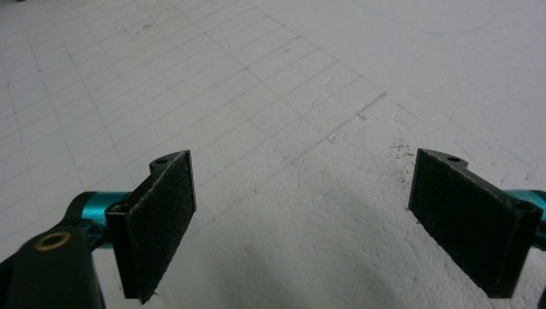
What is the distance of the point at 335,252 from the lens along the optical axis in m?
0.117

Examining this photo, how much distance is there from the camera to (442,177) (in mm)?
82

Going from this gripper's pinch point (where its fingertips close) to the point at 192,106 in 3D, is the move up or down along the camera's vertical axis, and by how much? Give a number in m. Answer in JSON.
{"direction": "up", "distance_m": 0.037}

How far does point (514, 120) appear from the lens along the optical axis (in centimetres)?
14.2

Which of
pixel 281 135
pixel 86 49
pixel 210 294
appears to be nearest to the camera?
pixel 210 294

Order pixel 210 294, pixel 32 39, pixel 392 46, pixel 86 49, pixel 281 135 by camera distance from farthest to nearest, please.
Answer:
pixel 32 39 > pixel 86 49 > pixel 392 46 > pixel 281 135 > pixel 210 294

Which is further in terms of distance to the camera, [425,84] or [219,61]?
[219,61]

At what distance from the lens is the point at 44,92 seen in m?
0.203

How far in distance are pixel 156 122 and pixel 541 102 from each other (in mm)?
214

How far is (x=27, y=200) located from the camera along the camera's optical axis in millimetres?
151

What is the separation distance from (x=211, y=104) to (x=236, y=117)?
0.021 meters

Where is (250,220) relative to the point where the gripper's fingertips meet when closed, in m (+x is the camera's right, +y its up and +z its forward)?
(-0.019, -0.024, 0.017)

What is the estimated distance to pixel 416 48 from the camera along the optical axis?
0.180 m

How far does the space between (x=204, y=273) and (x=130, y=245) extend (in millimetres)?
63

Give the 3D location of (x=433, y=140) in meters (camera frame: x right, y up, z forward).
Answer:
(0.081, 0.007, 0.141)

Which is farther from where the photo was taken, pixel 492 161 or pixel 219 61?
pixel 219 61

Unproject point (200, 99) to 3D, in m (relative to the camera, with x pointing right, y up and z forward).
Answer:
(-0.046, 0.035, 0.178)

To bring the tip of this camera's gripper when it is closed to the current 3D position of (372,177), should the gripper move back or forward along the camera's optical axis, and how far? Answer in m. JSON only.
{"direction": "forward", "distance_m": 0.022}

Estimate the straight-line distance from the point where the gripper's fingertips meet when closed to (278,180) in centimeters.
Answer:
2.8

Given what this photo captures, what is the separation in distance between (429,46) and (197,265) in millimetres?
188

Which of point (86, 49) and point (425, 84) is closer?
point (425, 84)

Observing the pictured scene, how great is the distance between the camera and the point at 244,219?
0.426ft

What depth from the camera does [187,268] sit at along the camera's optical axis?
12.0cm

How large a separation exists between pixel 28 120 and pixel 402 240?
0.780 feet

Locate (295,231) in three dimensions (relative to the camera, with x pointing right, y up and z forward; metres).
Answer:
(0.010, -0.034, 0.124)

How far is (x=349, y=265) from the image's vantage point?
0.372ft

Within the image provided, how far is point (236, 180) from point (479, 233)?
0.101 m
